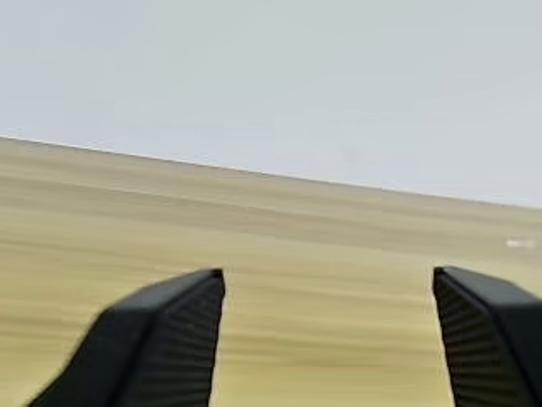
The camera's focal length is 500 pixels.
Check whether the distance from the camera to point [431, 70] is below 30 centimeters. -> No
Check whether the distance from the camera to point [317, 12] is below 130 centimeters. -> Yes
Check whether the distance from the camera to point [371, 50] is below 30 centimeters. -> No
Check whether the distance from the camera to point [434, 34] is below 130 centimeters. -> Yes
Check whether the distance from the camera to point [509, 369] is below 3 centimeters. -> No
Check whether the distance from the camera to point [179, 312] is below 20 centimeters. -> Yes
